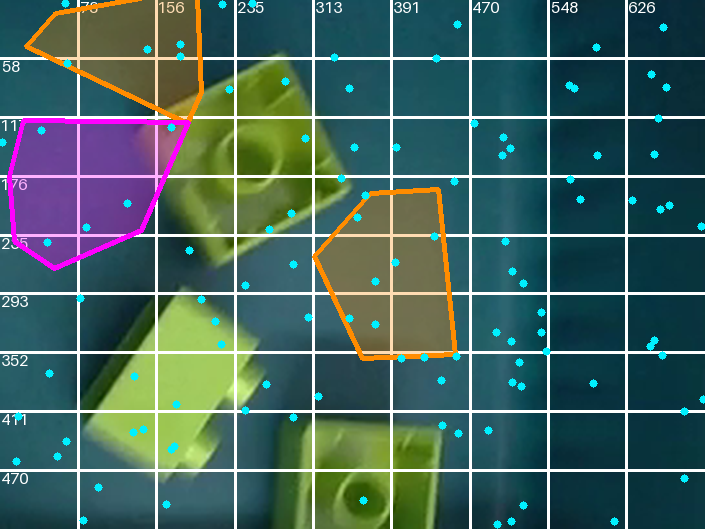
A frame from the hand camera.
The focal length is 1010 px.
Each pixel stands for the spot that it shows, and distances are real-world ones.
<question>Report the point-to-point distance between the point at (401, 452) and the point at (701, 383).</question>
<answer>~0.064 m</answer>
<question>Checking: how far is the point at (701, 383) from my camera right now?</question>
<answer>Approximately 0.203 m.</answer>
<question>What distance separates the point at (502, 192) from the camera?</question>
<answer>0.252 m or so.</answer>
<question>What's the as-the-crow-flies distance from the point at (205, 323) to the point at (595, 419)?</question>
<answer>The distance is about 0.095 m.</answer>
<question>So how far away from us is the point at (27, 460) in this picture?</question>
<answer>The depth is 0.212 m.</answer>
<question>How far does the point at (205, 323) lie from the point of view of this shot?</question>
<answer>0.196 m.</answer>
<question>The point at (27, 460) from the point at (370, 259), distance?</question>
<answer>0.091 m or so.</answer>
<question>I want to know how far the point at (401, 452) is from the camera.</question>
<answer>About 0.218 m.</answer>
